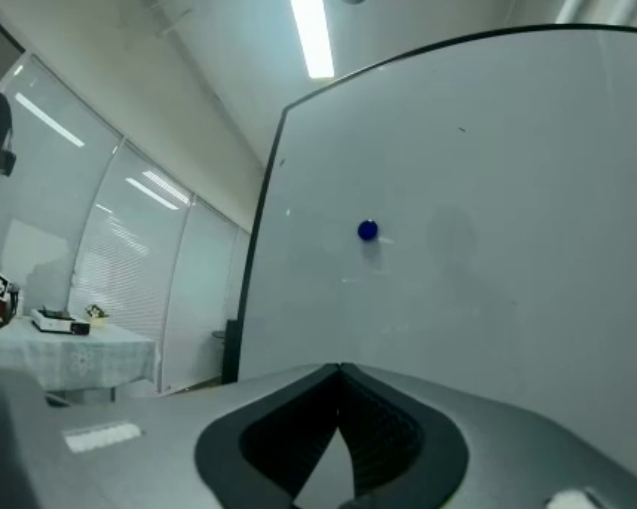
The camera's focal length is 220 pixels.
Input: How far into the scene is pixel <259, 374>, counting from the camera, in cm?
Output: 37.4 cm.
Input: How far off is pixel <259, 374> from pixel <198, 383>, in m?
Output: 2.848 m.
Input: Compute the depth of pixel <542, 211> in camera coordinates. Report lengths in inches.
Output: 7.3 in.
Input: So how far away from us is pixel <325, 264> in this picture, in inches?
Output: 13.7 in.
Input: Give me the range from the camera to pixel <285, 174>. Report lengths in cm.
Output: 47.6 cm.
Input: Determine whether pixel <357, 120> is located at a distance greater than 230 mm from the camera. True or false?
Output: True.
